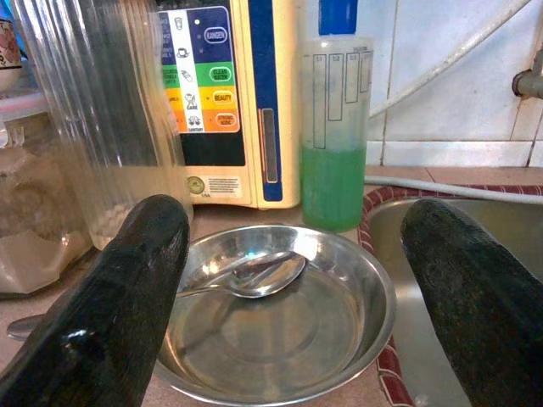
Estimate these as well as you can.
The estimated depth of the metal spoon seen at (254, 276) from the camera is 26.4 cm.
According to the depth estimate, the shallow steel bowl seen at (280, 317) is 23.9 cm from the camera.
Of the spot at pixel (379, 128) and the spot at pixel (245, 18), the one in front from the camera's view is the spot at pixel (245, 18).
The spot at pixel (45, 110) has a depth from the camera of 24.4 cm.
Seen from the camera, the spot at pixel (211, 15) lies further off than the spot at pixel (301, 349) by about 5.1 cm.
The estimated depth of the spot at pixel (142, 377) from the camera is 7.3 cm.
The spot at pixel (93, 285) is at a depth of 6.4 cm.
